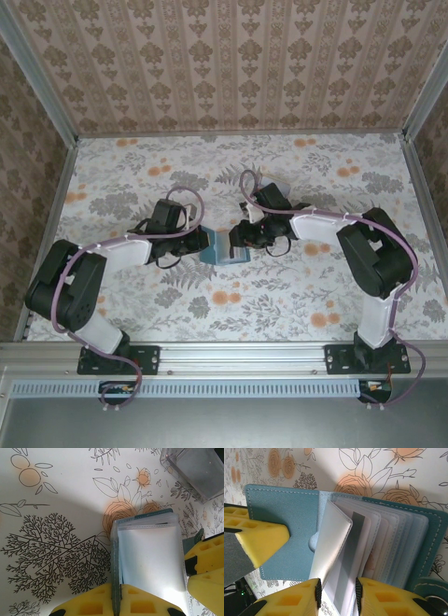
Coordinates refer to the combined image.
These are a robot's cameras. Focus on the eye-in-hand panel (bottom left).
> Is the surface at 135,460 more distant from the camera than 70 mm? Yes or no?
yes
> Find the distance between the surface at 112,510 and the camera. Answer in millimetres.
Somewhere near 133 mm.
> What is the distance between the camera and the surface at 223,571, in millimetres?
Depth: 106 mm.
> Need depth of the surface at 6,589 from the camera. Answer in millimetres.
Approximately 89 mm.
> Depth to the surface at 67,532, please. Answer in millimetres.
It's 111 mm away.
